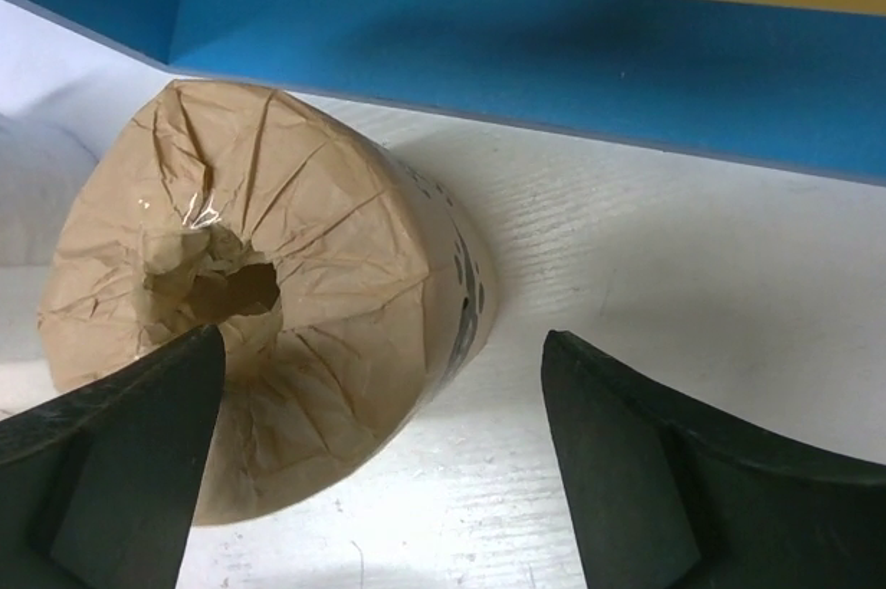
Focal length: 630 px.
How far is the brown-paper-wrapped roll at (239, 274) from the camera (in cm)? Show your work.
Actual size ~ 9.5 cm
Edge pixels: (112, 149), (396, 430)
Size in pixels = sqrt((396 - 112)**2 + (430 - 149)**2) = 400 px
Distance from the camera = focal length * actual size / size in pixels = 630 * 9.5 / 400 = 15.0 cm
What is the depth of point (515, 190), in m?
0.235
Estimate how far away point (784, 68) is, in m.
0.200
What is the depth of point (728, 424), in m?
0.088
